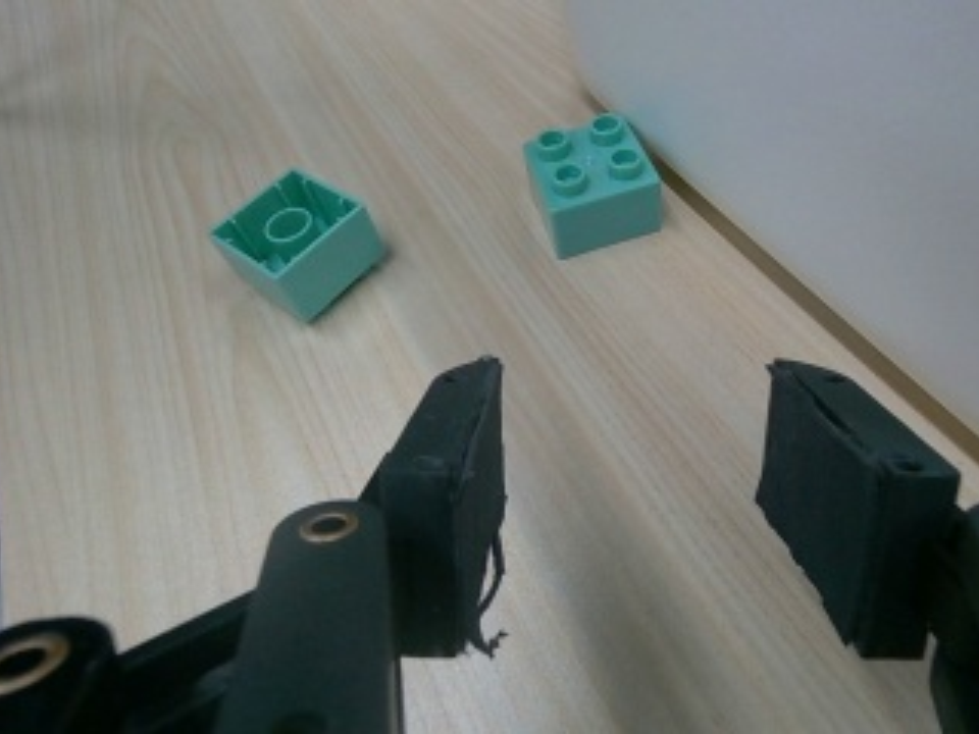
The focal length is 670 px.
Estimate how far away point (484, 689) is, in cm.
13.0
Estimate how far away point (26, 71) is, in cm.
28.6
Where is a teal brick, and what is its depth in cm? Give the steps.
Position in the image: (595, 175)
Endpoints: (537, 199), (652, 166)
Apparent size = √((652 - 537)² + (199 - 166)²) = 120 px
Real size ≈ 3.3 cm
Depth = focal length × real size / apparent size = 670 × 3.3 / 120 = 18.4 cm
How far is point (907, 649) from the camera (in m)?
0.077
